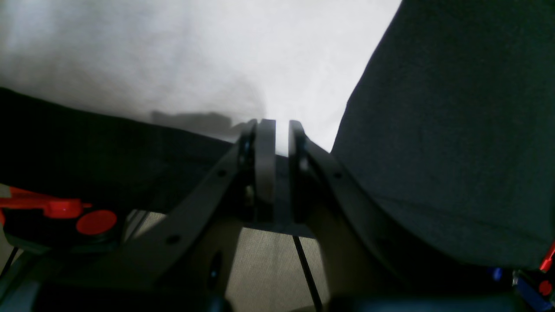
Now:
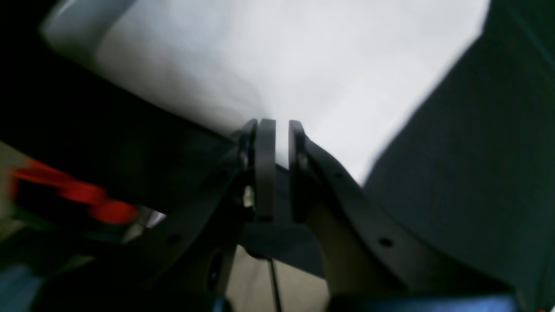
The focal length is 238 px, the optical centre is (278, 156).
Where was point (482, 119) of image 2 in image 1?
[461, 56]
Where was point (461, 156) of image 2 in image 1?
[441, 101]
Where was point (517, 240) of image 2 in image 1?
[509, 172]
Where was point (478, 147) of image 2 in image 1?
[459, 87]
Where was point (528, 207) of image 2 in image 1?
[520, 137]
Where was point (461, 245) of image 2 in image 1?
[450, 188]
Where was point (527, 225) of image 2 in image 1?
[519, 156]
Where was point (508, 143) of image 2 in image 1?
[493, 75]
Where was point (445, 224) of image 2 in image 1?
[431, 171]
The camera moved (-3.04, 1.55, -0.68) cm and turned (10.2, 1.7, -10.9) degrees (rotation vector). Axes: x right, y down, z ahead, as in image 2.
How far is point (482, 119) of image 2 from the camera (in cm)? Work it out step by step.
Same point in image 1: (461, 56)
Lens distortion: small
Corrected for the turn = (461, 56) rotated by (-10.2, -1.7, 10.9) degrees = (453, 137)
Parallax in x = 453 − 482 = -29 px
Pixels from centre = 453 − 278 = 175 px
Depth = (focal length × move right − pixels from centre × move ahead) / parallax = (238 × (-3.04) − 175 × (-0.68)) / (-29) = (-723.52 − (-119)) / (-29) = -604.52 / (-29) = 20.8 cm
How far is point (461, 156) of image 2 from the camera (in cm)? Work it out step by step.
Same point in image 1: (441, 101)
Lens distortion: small
Corrected for the turn = (441, 101) rotated by (-10.2, -1.7, 10.9) degrees = (432, 175)
Parallax in x = 432 − 461 = -29 px
Pixels from centre = 432 − 278 = 154 px
Depth = (focal length × move right − pixels from centre × move ahead) / parallax = (238 × (-3.04) − 154 × (-0.68)) / (-29) = (-723.52 − (-104.72)) / (-29) = -618.8 / (-29) = 21.3 cm
